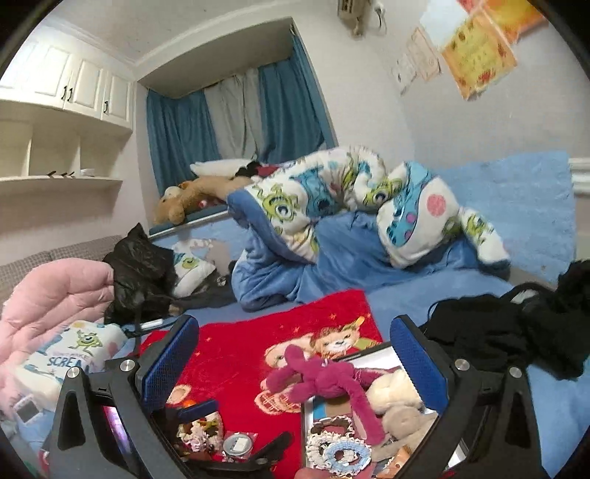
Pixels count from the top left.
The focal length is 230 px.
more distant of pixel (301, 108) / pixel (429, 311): pixel (301, 108)
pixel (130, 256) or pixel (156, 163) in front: pixel (130, 256)
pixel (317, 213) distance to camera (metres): 1.04
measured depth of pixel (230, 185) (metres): 1.30
